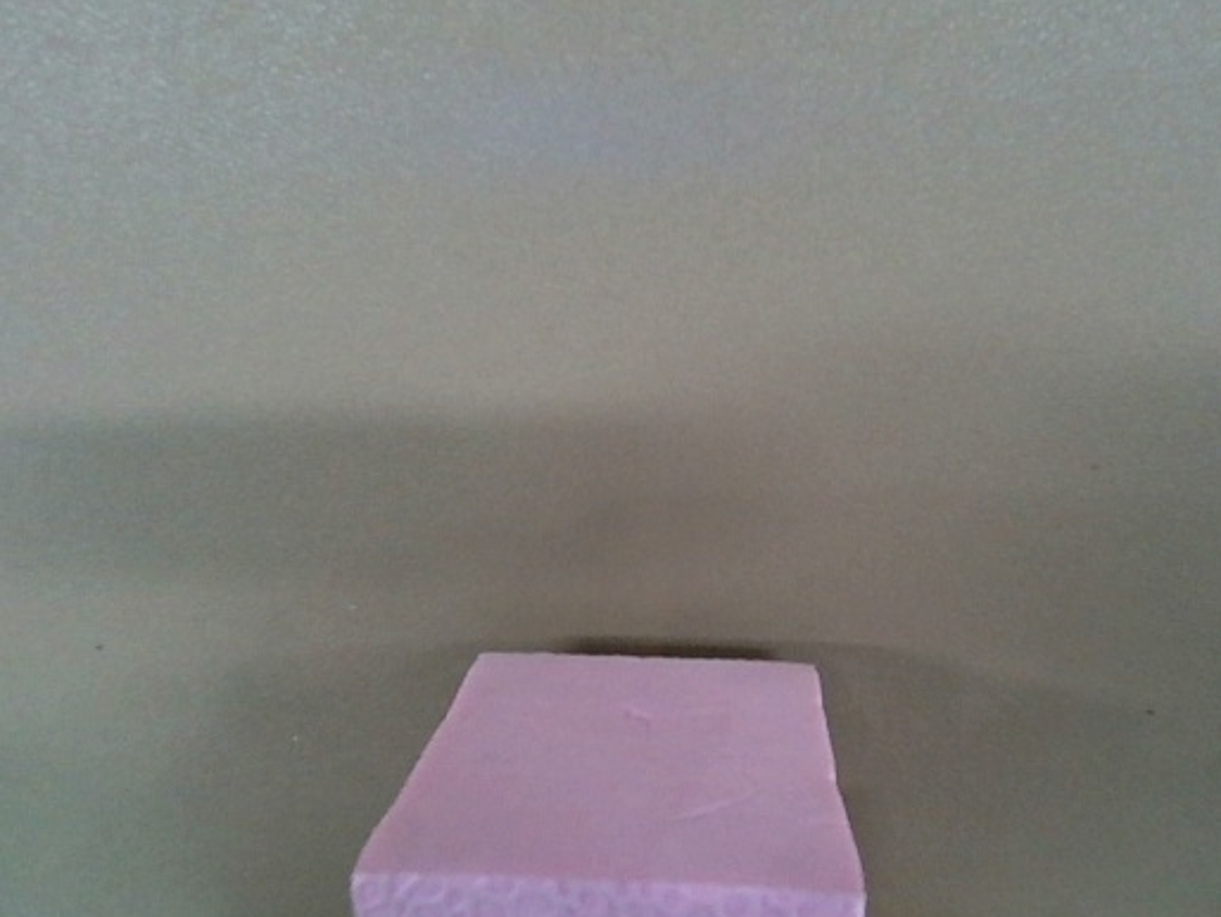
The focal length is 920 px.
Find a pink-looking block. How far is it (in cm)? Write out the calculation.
Location: (606, 887)
Endpoints: (352, 887), (863, 899)
Size in pixels = √((863 − 352)² + (899 − 887)²) = 511 px
Physical size ≈ 5.8 cm
Depth = focal length × physical size ÷ size in pixels = 920 × 5.8 ÷ 511 = 10.4 cm
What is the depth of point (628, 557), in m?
0.17
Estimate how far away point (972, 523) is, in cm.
16.9
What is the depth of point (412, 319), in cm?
15.7
